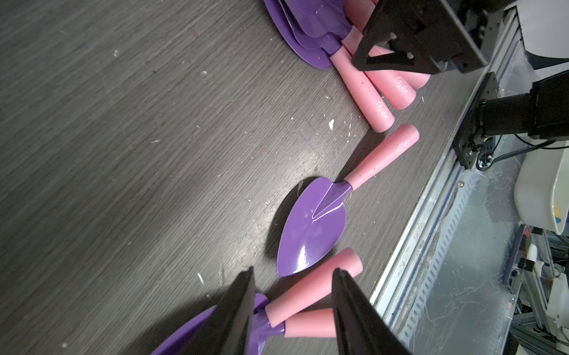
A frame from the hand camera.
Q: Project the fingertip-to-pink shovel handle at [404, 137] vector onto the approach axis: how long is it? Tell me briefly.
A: Something like 155 mm.
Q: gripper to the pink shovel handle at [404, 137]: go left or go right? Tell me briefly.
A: For the pink shovel handle at [404, 137], it's right.
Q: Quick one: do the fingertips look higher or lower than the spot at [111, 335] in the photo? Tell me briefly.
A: The fingertips are higher in the photo.
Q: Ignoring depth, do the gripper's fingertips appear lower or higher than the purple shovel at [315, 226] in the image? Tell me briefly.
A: In the image, the gripper's fingertips appear lower than the purple shovel at [315, 226].
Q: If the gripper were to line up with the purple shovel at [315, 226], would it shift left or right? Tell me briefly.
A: The answer is right.
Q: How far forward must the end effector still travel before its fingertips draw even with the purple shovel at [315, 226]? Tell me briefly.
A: Approx. 100 mm.
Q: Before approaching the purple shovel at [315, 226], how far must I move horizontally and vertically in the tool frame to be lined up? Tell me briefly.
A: The gripper should go 27 mm right and 55 mm down.
